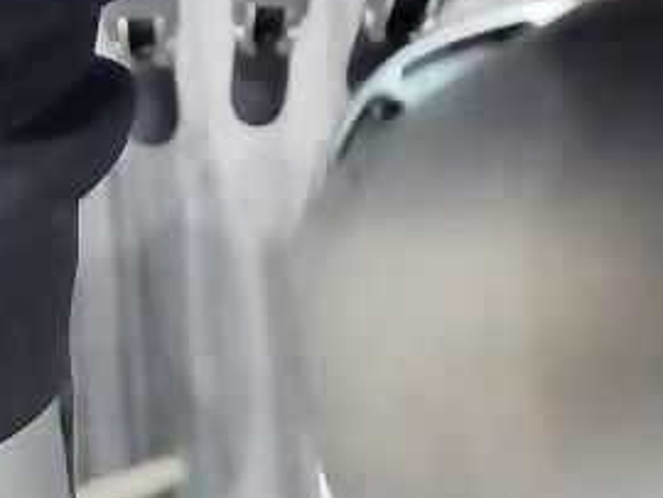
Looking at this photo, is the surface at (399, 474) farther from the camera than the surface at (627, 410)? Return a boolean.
true
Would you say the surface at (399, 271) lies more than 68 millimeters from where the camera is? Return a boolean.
true
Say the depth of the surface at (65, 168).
59 millimeters from the camera.
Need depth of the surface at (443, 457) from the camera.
That's 97 millimeters.
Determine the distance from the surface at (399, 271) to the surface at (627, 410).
Close to 41 millimeters.
